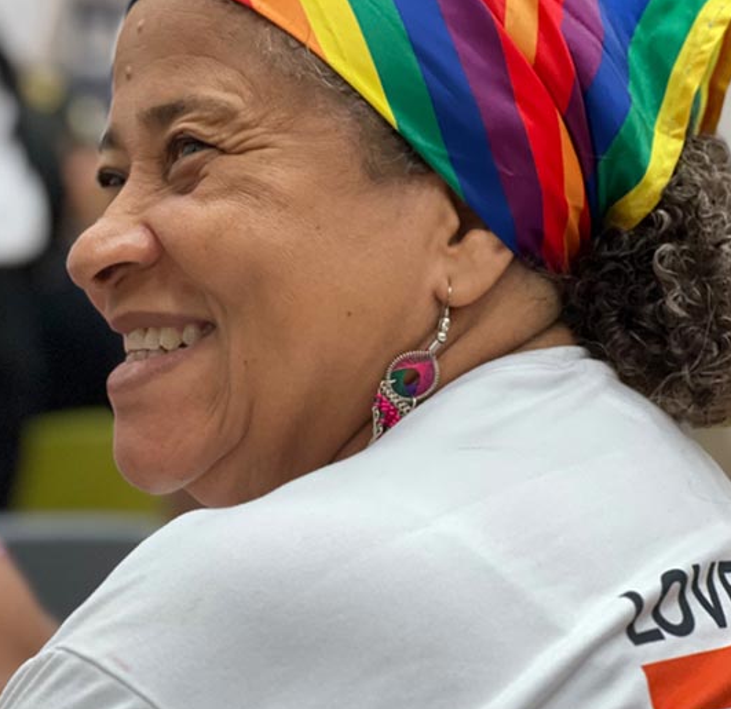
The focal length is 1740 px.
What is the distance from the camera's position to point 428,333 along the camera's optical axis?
4.82 ft

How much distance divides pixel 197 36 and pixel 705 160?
0.48 meters

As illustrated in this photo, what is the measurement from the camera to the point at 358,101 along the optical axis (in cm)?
145

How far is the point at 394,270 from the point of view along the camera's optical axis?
4.73 ft

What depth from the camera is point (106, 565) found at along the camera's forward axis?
2676mm

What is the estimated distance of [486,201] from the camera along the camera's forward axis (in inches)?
57.5

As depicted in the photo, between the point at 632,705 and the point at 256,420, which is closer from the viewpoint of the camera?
the point at 632,705

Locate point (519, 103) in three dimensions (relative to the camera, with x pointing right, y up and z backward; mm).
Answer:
(129, 210, -1461)

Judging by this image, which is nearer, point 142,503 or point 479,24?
point 479,24

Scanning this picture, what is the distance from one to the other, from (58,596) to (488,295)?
4.67 ft

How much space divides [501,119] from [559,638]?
0.46 metres

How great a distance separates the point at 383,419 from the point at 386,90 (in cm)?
27

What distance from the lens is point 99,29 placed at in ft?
26.9

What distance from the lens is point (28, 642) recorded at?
7.04ft

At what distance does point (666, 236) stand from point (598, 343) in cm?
12

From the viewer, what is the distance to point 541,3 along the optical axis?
1.48 meters

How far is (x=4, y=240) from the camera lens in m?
3.68

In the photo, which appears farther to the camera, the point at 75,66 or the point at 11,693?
the point at 75,66

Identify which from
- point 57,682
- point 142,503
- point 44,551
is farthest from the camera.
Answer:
point 142,503

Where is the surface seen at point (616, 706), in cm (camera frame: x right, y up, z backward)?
(18, -25, -122)

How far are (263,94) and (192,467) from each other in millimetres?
332

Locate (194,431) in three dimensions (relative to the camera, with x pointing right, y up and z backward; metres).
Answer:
(-0.15, -0.07, -1.50)

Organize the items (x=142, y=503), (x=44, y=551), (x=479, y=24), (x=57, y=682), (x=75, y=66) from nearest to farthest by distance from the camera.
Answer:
1. (x=57, y=682)
2. (x=479, y=24)
3. (x=44, y=551)
4. (x=142, y=503)
5. (x=75, y=66)
